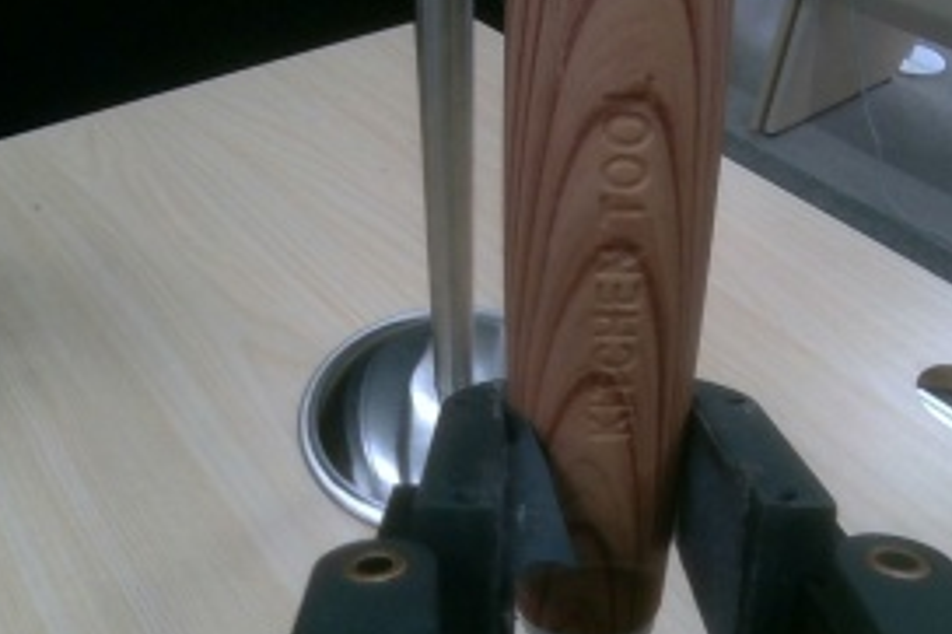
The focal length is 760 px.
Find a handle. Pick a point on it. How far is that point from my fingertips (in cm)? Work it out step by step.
Where the fingertips would meet: at (583, 436), depth ~ 11.2 cm
Handle: at (617, 271), depth ~ 8.5 cm
Forward = object depth - fingertip depth = 8.5 - 11.2 = -2.7 cm
Right of the fingertips ~ 0.2 cm
Down from the fingertips ~ -2.0 cm
Distance = sqrt(forward**2 + right**2 + down**2) = sqrt((-2.7)**2 + 0.2**2 + (-2.0)**2) = 3.4 cm
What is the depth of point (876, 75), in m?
1.930
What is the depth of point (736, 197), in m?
0.509
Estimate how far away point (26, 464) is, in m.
0.342
